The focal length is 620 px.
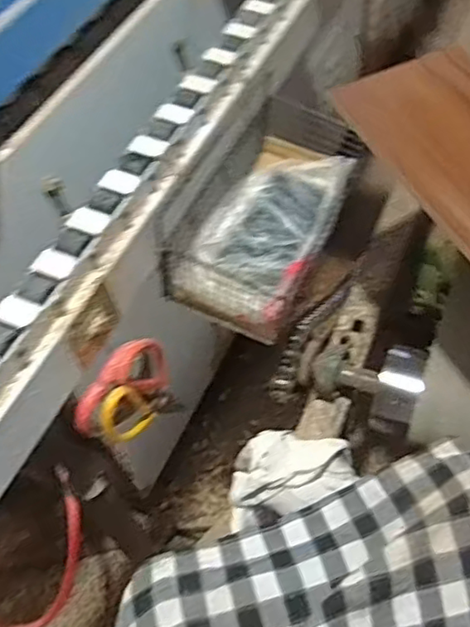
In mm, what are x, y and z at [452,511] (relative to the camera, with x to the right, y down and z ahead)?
(210, 191, 571)

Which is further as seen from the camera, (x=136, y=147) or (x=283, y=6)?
(x=283, y=6)

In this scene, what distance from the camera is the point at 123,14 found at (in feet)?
2.36

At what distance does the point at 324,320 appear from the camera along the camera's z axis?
80.3 centimetres

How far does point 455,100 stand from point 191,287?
323mm

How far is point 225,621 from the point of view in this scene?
0.56 m

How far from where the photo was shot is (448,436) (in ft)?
2.11

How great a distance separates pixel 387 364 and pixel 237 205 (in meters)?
0.26

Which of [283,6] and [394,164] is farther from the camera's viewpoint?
[283,6]

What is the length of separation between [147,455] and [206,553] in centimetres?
56.1

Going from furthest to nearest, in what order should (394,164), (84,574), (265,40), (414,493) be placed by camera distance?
1. (84,574)
2. (265,40)
3. (414,493)
4. (394,164)

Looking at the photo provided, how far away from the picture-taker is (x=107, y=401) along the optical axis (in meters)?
0.58

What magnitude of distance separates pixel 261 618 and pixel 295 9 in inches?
26.89

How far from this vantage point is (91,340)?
1.814 ft

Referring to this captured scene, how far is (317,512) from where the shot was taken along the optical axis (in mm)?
656

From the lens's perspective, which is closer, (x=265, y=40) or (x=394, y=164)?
(x=394, y=164)

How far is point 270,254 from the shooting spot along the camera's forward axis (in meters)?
0.69

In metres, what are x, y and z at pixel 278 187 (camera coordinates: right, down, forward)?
(0.056, -0.150, 0.742)

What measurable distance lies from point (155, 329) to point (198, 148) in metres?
0.60

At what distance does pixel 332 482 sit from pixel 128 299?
57.6 cm

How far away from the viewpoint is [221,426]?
1426mm

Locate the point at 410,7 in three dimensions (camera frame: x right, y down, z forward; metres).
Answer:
(0.562, -0.965, 1.935)

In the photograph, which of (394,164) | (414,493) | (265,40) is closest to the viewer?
(394,164)
